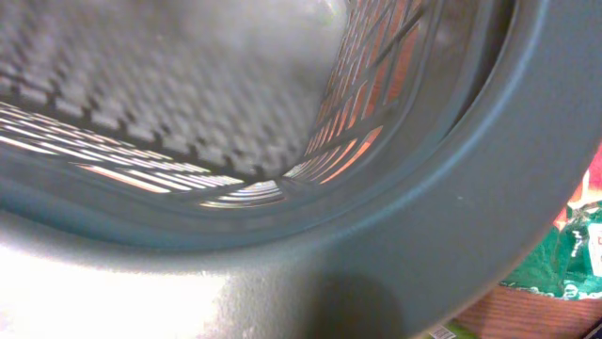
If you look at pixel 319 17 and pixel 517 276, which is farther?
pixel 319 17

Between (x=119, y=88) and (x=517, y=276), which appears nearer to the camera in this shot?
(x=517, y=276)

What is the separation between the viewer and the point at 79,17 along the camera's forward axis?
302 millimetres

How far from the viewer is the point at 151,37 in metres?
0.305

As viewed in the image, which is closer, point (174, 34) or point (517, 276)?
point (517, 276)

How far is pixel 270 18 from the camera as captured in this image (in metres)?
0.310

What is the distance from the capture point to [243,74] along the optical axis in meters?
0.307

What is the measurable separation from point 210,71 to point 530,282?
0.358m

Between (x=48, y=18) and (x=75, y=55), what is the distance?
45 mm

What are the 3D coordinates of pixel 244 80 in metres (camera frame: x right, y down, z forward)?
(-0.054, -0.088, 0.306)

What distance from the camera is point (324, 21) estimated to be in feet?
1.029

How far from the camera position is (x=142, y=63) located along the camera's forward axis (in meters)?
0.304

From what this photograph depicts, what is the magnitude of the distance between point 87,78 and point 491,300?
475 millimetres

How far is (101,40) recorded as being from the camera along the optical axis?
11.91 inches

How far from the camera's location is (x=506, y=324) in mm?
318

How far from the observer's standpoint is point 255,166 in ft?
1.007

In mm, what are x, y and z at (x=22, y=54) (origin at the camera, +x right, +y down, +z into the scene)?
(-272, -112, 298)

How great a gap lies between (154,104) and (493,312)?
0.410 metres

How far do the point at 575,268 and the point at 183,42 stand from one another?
1.388 feet

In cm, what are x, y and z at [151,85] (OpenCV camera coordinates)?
(-14.6, -8.3, 30.3)

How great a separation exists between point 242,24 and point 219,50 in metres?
0.036
